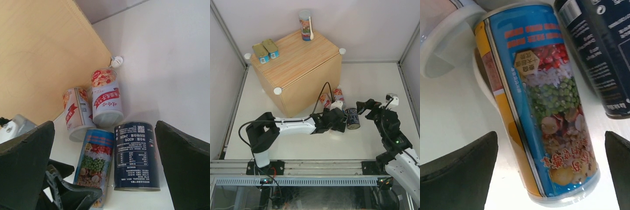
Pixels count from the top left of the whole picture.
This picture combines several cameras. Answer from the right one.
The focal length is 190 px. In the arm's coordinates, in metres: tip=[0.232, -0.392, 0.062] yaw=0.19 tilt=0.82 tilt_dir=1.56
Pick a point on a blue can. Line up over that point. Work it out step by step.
Blue can: at (547, 102)
Spot straight below the gripper: (550, 137)
Gap right in the picture ≈ -0.005 m
Gap up in the picture ≈ 0.027 m
Picture right, in the arm's axes = (cos(yaw), sin(yaw)) = (cos(0.19), sin(0.19)) = (0.982, 0.189)
Picture up, in the arm's axes = (-sin(yaw), cos(yaw)) = (-0.189, 0.982)
Move = gap right · picture right + gap up · picture up = -0.005 · (0.982, 0.189) + 0.027 · (-0.189, 0.982) = (-0.010, 0.026) m
New position = tip + move = (0.232, -0.392) + (-0.010, 0.026) = (0.222, -0.366) m
Length of the move = √((-0.010)² + 0.026²) = 0.028 m
Lined up already (within 0.02 m)? 0.028 ≥ 0.02, so no
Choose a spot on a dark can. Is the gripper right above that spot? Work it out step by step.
Dark can: at (626, 53)
Spot straight below the gripper: (550, 137)
Gap right in the picture ≈ 0.051 m
Gap up in the picture ≈ 0.062 m
Picture right, in the arm's axes = (cos(yaw), sin(yaw)) = (cos(0.19), sin(0.19)) = (0.982, 0.189)
Picture up, in the arm's axes = (-sin(yaw), cos(yaw)) = (-0.189, 0.982)
Move = gap right · picture right + gap up · picture up = 0.051 · (0.982, 0.189) + 0.062 · (-0.189, 0.982) = (0.038, 0.071) m
New position = tip + move = (0.232, -0.392) + (0.038, 0.071) = (0.270, -0.321) m
Length of the move = √(0.038² + 0.071²) = 0.081 m
Lined up (within 0.02 m)? 0.081 ≥ 0.02, so no
